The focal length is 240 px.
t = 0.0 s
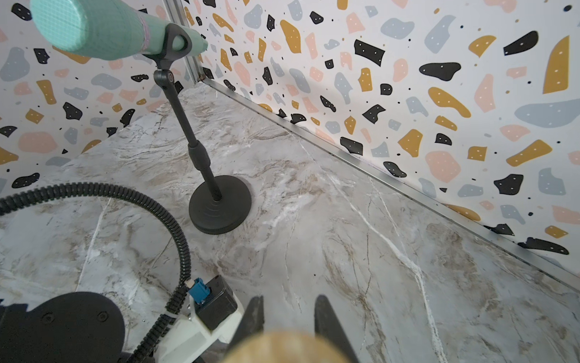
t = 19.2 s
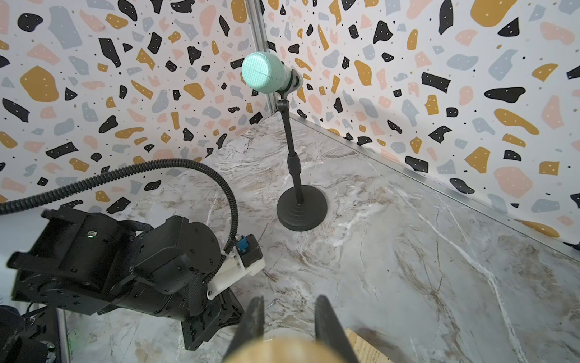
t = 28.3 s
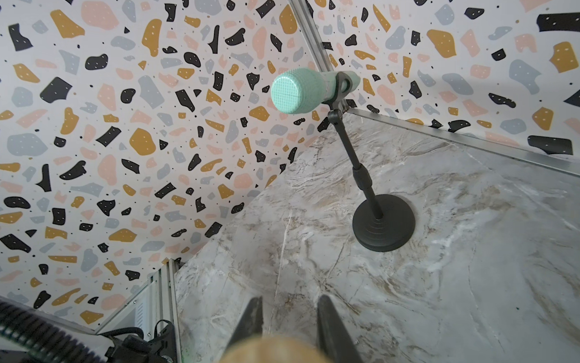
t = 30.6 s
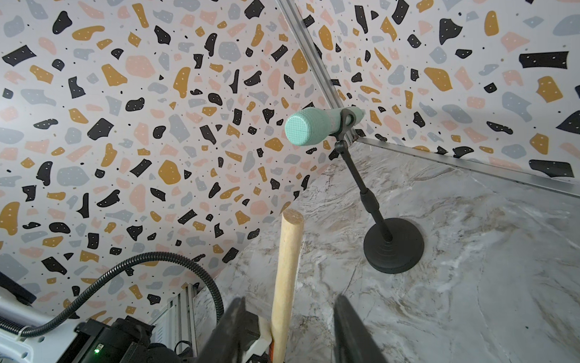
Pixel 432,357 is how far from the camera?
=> About 35.2 centimeters from the camera.
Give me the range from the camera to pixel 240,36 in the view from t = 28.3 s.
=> Estimated at 63.2 centimeters.
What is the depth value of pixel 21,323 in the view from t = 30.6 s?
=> Around 30.6 centimeters.
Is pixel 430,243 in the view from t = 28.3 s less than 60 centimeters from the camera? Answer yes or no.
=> yes
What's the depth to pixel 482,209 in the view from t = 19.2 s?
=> Its depth is about 49.9 centimeters.
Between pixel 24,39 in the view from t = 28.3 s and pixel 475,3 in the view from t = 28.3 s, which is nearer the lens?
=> Pixel 475,3 in the view from t = 28.3 s is closer.
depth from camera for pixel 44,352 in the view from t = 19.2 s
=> Looks like 41.1 centimeters.
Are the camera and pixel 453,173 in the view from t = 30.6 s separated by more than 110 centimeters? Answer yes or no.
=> no
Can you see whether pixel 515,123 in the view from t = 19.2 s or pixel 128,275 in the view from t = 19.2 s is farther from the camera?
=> Pixel 515,123 in the view from t = 19.2 s is further away.
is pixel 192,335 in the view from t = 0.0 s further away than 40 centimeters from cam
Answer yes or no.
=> no
